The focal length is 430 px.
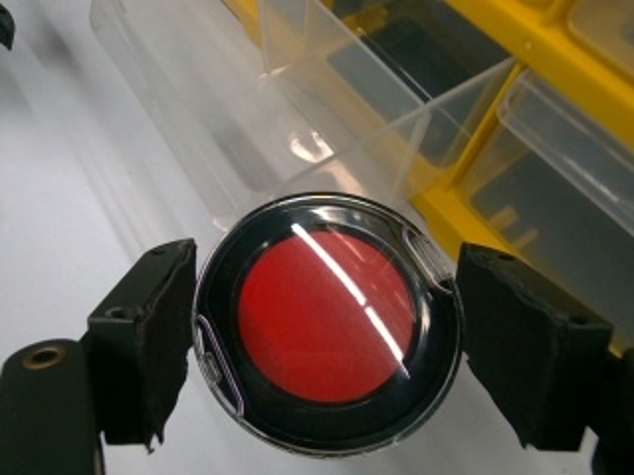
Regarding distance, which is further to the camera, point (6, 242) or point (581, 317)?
point (6, 242)

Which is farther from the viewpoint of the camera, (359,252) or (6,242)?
(6,242)

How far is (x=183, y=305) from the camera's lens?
8.3cm

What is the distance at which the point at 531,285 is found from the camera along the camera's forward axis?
7.9 cm

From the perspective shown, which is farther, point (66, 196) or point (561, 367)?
point (66, 196)

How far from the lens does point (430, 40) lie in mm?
264

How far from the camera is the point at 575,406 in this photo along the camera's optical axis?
0.229ft

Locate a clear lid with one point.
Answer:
[327,319]

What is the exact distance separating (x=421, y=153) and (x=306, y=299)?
0.111m

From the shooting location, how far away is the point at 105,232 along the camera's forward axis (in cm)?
23.1

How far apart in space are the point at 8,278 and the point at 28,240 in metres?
0.023

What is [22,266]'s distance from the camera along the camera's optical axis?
22.0cm

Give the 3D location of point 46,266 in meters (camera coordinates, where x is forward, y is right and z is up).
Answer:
(0.221, -0.146, -0.016)

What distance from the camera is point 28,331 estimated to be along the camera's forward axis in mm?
206

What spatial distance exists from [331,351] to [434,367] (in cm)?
2.0

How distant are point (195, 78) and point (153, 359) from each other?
25.5 cm

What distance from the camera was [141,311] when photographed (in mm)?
65

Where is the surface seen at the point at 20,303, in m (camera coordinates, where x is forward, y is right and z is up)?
(0.212, -0.154, -0.035)
